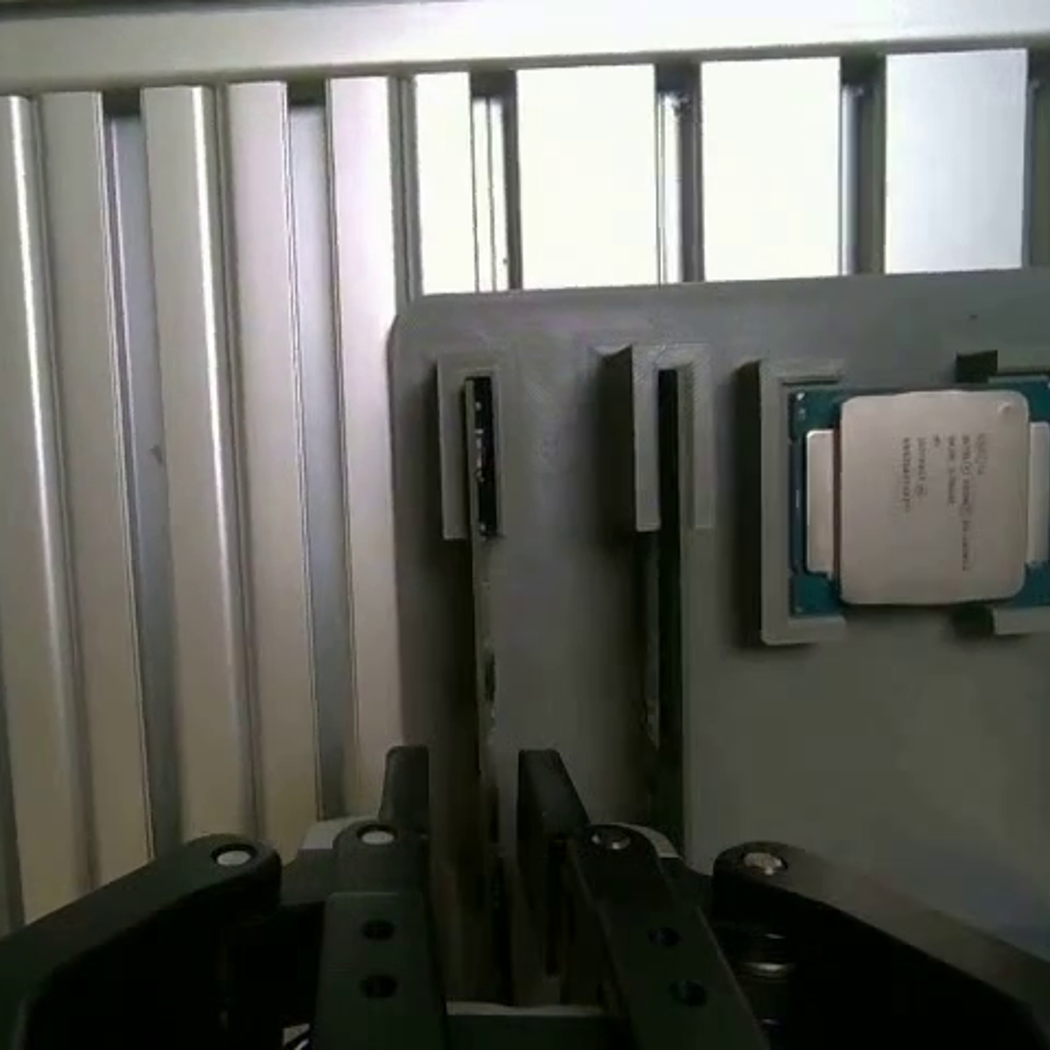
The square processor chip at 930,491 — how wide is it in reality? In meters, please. It measures about 0.039 meters.
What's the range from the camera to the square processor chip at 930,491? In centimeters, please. Around 16.9 centimeters.
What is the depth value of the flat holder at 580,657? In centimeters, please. 18.7 centimeters.
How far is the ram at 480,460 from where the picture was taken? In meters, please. Depth: 0.164 meters.
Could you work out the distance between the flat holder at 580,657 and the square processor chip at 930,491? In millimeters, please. roughly 77 millimeters
